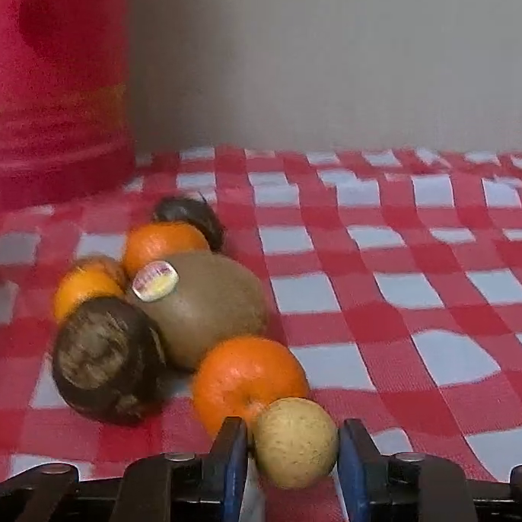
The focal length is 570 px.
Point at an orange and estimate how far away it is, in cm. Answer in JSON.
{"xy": [240, 376], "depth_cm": 17.6}
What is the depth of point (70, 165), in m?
0.368
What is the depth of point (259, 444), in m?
0.138
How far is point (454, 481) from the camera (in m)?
0.092
